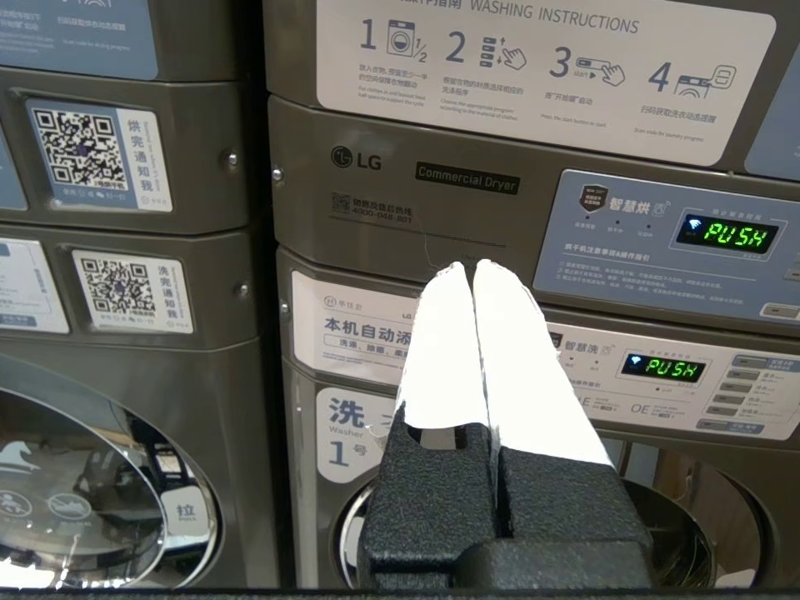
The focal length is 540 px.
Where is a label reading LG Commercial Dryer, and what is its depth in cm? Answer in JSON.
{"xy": [618, 76], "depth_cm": 34.8}
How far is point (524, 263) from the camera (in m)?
0.433
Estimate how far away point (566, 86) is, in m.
0.355
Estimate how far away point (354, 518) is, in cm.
66.2
